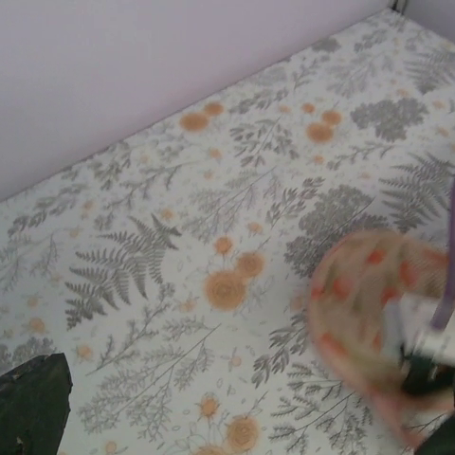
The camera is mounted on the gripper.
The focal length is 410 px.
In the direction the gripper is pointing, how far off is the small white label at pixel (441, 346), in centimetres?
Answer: 14.8
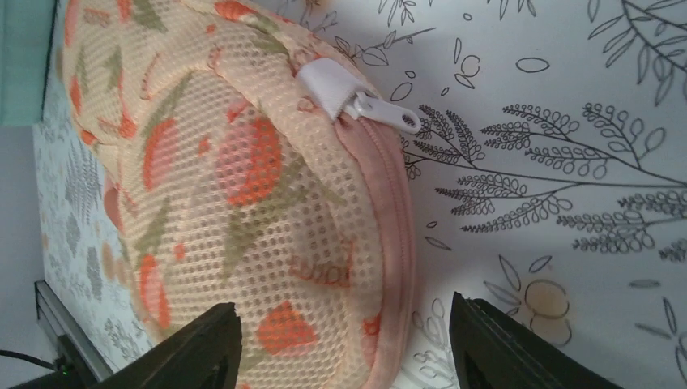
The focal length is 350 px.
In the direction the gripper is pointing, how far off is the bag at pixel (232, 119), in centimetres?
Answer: 3.7
